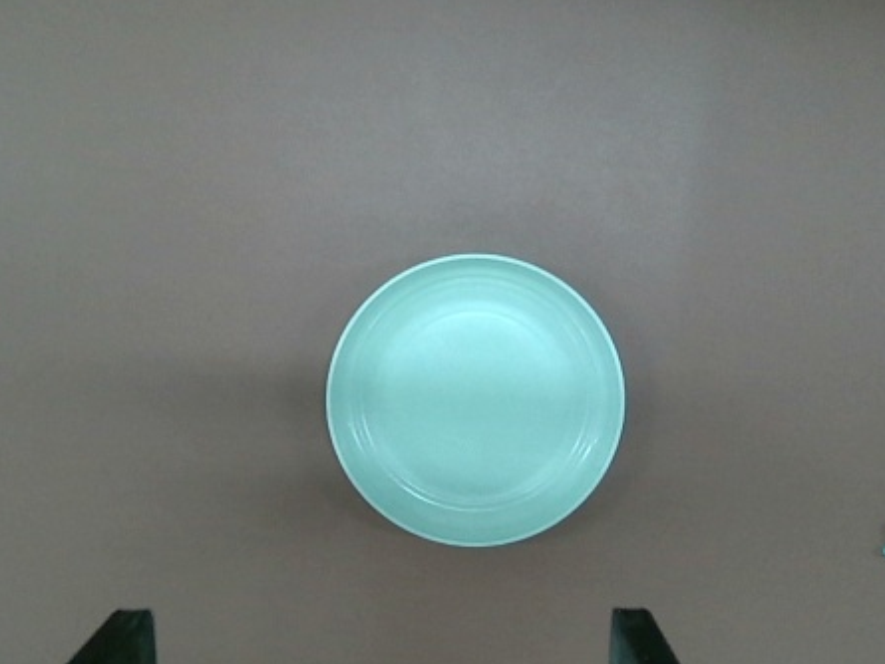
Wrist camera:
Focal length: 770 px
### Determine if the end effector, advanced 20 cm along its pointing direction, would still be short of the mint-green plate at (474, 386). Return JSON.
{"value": true}

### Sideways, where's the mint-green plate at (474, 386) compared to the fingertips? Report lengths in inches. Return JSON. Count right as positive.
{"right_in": 1.5}

